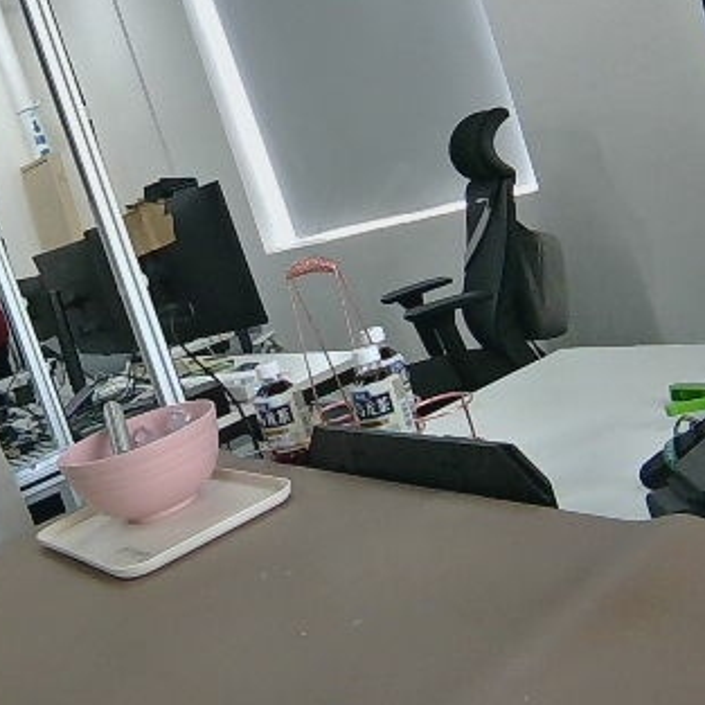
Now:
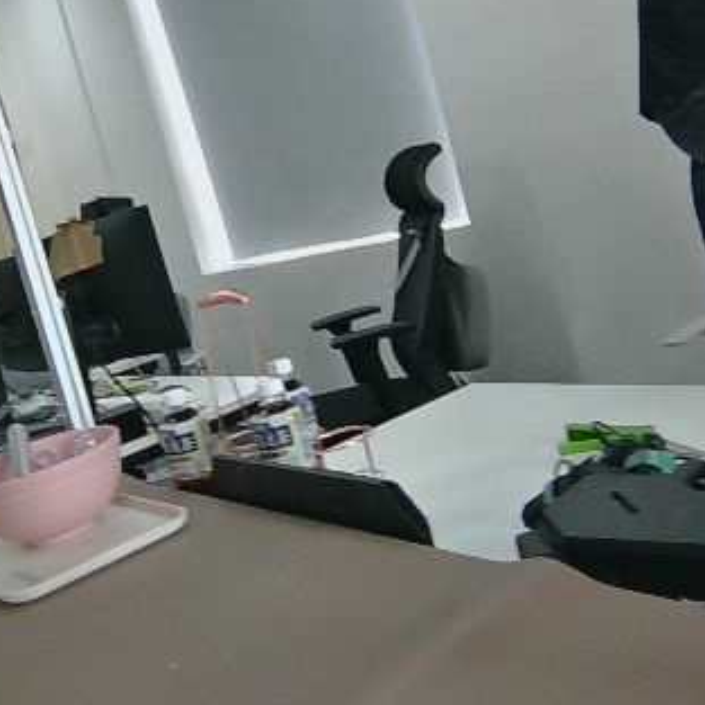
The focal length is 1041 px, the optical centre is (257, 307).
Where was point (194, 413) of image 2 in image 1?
[289, 384]
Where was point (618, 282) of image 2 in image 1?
[696, 241]
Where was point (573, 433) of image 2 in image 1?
[677, 393]
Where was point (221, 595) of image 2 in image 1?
[341, 564]
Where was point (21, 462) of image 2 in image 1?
[120, 439]
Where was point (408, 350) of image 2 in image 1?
[483, 320]
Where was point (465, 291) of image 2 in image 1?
[539, 258]
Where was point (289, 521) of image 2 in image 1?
[399, 488]
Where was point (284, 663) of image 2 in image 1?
[420, 628]
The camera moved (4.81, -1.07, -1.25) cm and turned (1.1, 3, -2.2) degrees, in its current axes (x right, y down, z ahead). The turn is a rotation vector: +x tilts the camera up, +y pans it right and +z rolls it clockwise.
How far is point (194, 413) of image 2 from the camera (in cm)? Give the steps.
Match in image 1: (289, 384)
Lens distortion: small
With the camera's turn undone = (289, 384) rotated by (-1.1, -3, 2.2) degrees = (231, 404)
Parallax in x = 231 - 194 = 37 px
Pixels from centre = 231 - 257 = -26 px
Depth = (focal length * move right - pixels from centre * move ahead) / parallax = (1041 * 4.81 - (-26) * (-1.25)) / 37 = (5007.21 - 32.5) / 37 = 4974.71 / 37 = 134.5 cm
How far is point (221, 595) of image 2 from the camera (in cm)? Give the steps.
Match in image 1: (341, 564)
Lens distortion: small
With the camera's turn undone = (341, 564) rotated by (-1.1, -3, 2.2) degrees = (276, 587)
Parallax in x = 276 - 221 = 55 px
Pixels from centre = 276 - 257 = 19 px
Depth = (focal length * move right - pixels from centre * move ahead) / parallax = (1041 * 4.81 - 19 * (-1.25)) / 55 = (5007.21 - (-23.75)) / 55 = 5030.96 / 55 = 91.5 cm
